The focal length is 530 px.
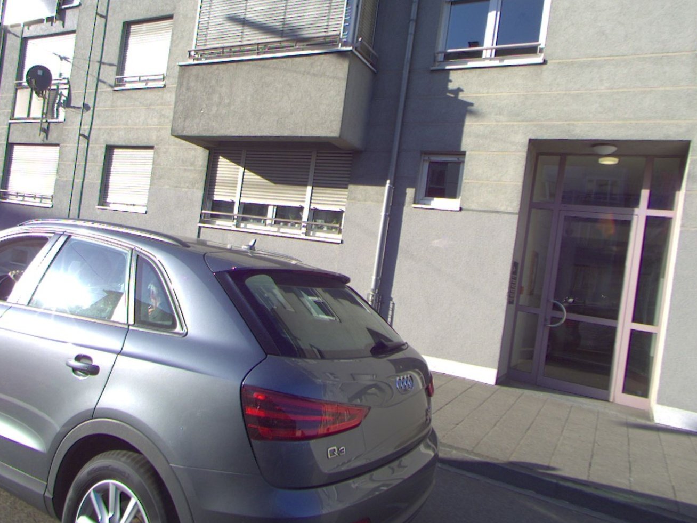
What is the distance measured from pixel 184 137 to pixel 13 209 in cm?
665

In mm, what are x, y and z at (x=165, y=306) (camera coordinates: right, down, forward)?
(-923, 218, 2588)

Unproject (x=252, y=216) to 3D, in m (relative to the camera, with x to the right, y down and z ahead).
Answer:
(-1.87, -0.85, 10.10)

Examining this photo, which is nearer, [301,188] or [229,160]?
[301,188]

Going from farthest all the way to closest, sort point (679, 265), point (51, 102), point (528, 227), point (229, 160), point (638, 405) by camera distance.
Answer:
point (51, 102), point (229, 160), point (528, 227), point (638, 405), point (679, 265)

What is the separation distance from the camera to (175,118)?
30.7 ft

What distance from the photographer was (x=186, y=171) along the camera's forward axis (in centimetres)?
1035

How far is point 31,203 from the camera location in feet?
41.7

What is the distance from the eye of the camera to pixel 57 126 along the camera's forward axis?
12.3m

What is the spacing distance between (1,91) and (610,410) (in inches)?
613

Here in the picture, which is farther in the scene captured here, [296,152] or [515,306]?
[296,152]

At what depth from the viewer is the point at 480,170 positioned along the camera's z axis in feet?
25.4

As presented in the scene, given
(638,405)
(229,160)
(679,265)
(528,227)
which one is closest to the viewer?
(679,265)

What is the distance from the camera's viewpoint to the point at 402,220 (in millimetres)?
8227

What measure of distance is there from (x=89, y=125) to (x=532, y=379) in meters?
10.6

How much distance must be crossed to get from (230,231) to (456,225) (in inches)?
166

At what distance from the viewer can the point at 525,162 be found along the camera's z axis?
747 centimetres

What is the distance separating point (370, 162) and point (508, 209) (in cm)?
229

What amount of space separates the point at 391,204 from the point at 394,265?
35.9 inches

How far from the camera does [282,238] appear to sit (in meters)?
9.20

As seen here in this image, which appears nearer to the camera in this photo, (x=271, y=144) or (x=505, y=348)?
(x=505, y=348)

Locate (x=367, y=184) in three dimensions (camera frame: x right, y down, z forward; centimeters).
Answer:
(30, -119, 852)

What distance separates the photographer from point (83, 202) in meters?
11.7
